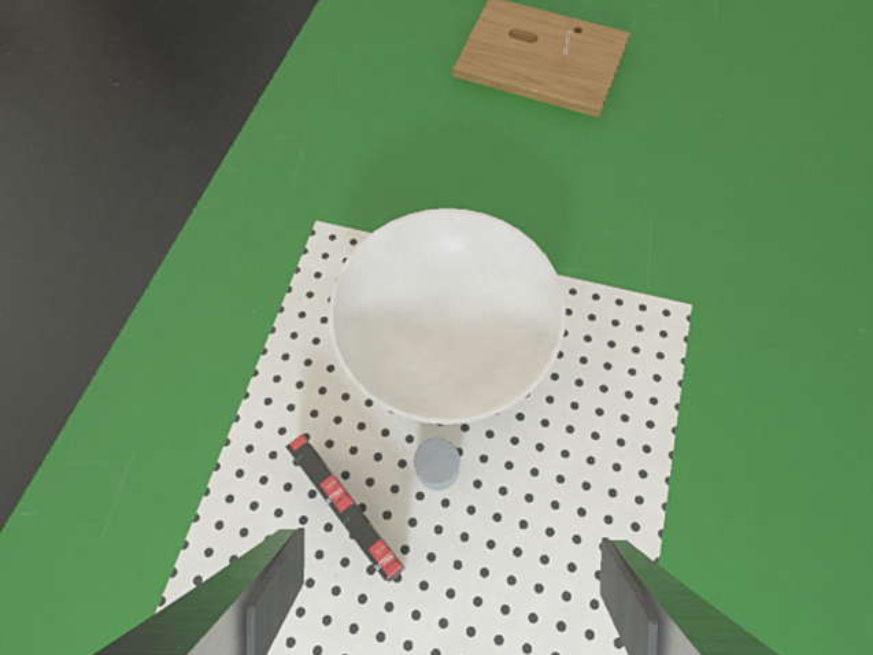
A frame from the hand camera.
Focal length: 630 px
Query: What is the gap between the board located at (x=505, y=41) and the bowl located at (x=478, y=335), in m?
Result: 0.167 metres
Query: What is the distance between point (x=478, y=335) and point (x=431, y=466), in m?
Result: 0.111 metres
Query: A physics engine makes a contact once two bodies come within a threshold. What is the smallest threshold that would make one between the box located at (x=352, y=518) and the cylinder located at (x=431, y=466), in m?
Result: 0.043 metres
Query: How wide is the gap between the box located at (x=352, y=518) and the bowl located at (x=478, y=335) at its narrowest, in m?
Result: 0.048 metres
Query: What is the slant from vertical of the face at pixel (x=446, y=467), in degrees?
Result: 90°
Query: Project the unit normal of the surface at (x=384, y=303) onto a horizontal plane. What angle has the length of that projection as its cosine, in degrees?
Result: 55°
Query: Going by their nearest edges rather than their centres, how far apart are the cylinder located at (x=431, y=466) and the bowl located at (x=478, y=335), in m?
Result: 0.012 metres
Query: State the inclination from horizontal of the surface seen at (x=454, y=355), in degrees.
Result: 0°
